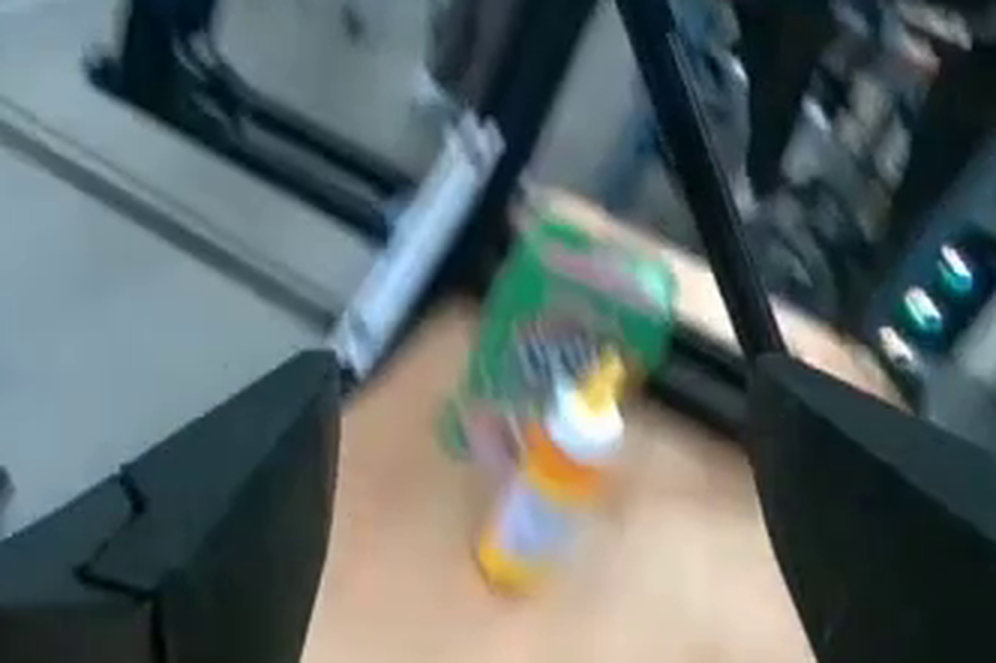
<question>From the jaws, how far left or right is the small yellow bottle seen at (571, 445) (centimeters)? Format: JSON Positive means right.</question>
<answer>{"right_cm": 3.2}</answer>
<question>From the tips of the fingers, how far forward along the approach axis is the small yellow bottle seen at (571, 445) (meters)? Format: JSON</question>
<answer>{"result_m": 0.235}</answer>
